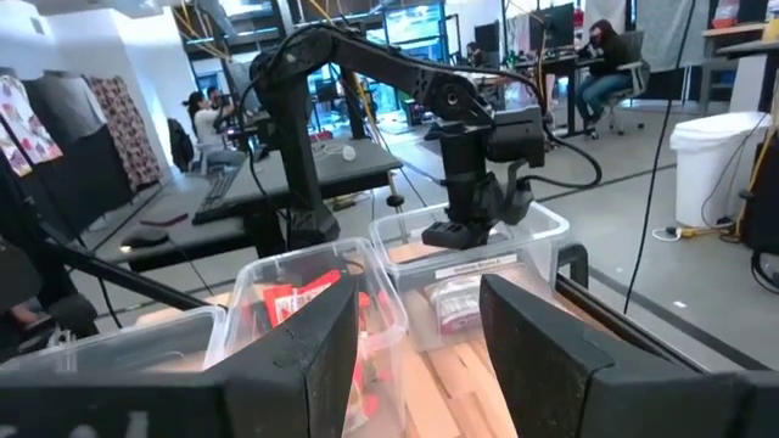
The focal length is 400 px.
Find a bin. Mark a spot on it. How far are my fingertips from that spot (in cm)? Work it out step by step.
Where the fingertips would meet: pixel (424, 288), depth ≈ 10.9 cm
Bin: pixel (710, 138), depth ≈ 208.1 cm
Forward = object depth − fingertip depth = 208.1 − 10.9 = 197.2 cm
Right of the fingertips ≈ 171.7 cm
Down from the fingertips ≈ -46.3 cm
Distance = √(forward² + right² + down²) = √(197.2² + 171.7² + (-46.3)²) = 265.5 cm
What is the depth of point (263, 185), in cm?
100.2
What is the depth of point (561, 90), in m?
4.701
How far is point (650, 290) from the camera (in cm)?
188.4
